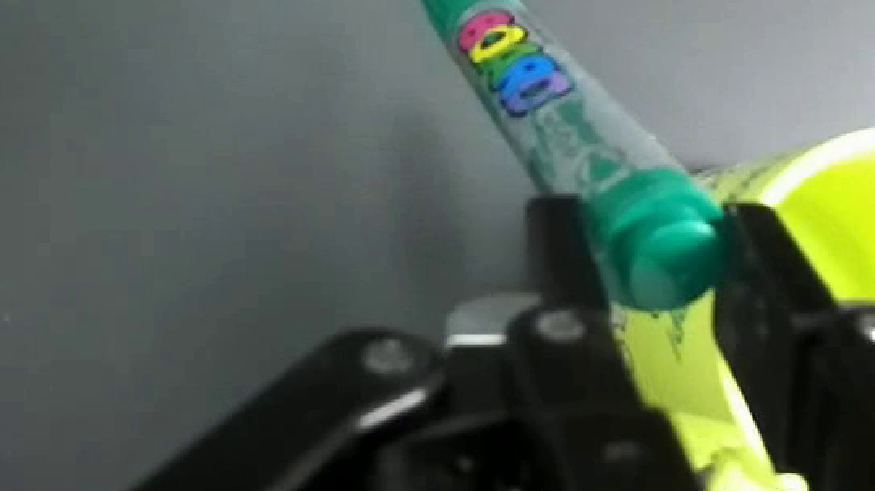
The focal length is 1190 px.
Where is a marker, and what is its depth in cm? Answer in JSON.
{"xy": [593, 157], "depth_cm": 18.1}
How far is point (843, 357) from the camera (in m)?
0.123
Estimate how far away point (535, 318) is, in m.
0.130
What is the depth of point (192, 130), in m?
0.326
